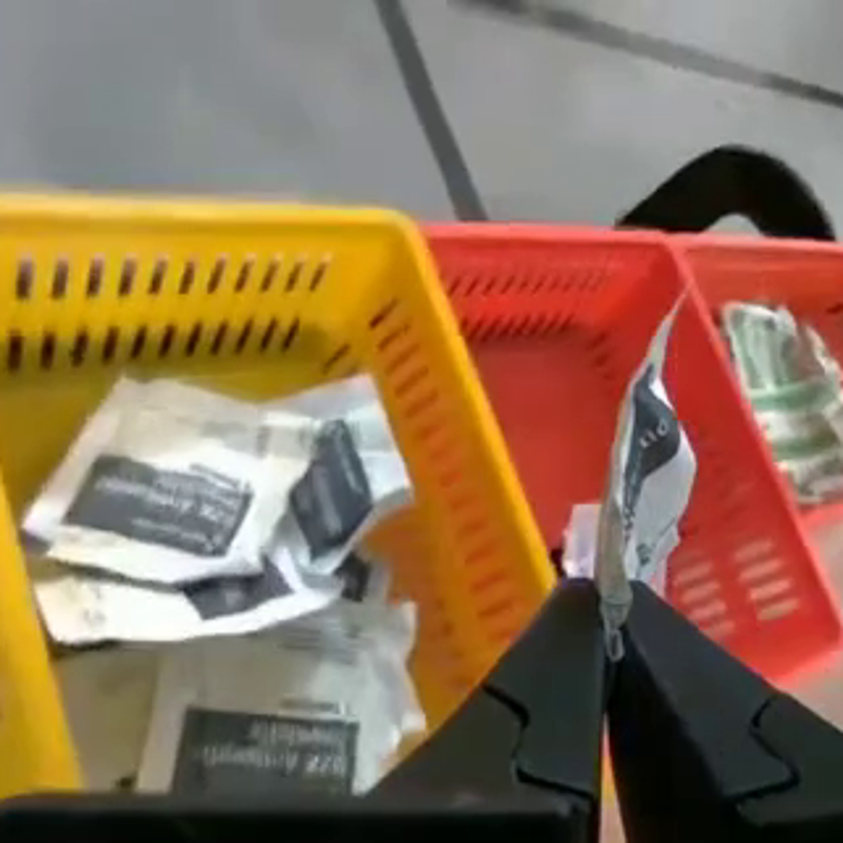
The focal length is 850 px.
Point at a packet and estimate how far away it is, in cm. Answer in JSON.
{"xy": [156, 510], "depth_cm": 18.4}
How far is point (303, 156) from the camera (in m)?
1.466
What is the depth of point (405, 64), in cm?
171.9
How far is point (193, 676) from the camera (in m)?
0.171
